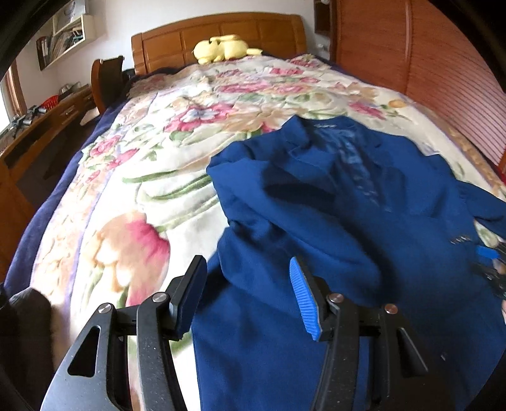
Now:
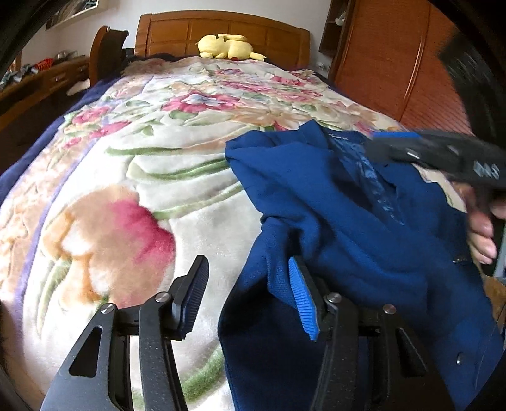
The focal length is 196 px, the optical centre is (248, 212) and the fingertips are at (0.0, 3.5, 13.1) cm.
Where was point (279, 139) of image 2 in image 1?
[257, 145]
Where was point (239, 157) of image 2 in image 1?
[213, 174]
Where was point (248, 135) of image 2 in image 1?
[229, 148]
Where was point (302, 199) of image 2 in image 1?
[250, 206]
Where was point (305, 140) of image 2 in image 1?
[284, 139]
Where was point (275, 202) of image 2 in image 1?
[235, 209]
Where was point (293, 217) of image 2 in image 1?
[248, 220]
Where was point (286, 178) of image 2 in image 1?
[240, 190]
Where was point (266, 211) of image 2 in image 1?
[230, 217]
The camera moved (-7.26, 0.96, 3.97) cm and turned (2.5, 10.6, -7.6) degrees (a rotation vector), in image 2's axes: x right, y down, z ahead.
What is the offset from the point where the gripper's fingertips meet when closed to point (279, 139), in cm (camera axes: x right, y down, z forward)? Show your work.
In image 1: (257, 145)
Lens distortion: small
With the camera's turn undone = (257, 145) rotated by (-2.5, -10.6, 7.6) degrees = (229, 153)
Parallax in x = 229 - 279 = -50 px
Pixels from centre = 229 - 248 = -19 px
Depth = (focal length · move right - pixels from centre · move ahead) / parallax = (196 · (-7.26) - (-19) · 3.97) / (-50) = (-1422.96 - (-75.43)) / (-50) = -1347.53 / (-50) = 27.0 cm
Right of the camera ≈ 4.5 cm
Down from the camera ≈ -10.7 cm
From the fingertips = (right, down, depth) - fingertips = (4.5, -10.7, 27.0) - (0.0, 3.5, 13.1) = (4.5, -14.2, 13.9) cm
Between the fingers? no
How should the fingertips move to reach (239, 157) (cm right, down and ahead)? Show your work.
In image 1: (213, 174)
Lens distortion: small
With the camera's turn undone = (213, 174) rotated by (-2.5, -10.6, 7.6) degrees = (180, 174)
Parallax in x = 180 - 239 = -59 px
Pixels from centre = 180 - 248 = -68 px
Depth = (focal length · move right - pixels from centre · move ahead) / parallax = (196 · (-7.26) - (-68) · 3.97) / (-59) = (-1422.96 - (-269.96)) / (-59) = -1153 / (-59) = 19.5 cm
Right of the camera = (x - centre x) · depth / focal length = (239 - 248) · 19.5 / 196 = -0.9 cm
Down from the camera = (y - centre y) · depth / focal length = (157 - 212) · 19.5 / 196 = -5.5 cm
From the fingertips = (right, down, depth) - fingertips = (-0.9, -5.5, 19.5) - (0.0, 3.5, 13.1) = (-0.9, -9.0, 6.4) cm
Between the fingers? no
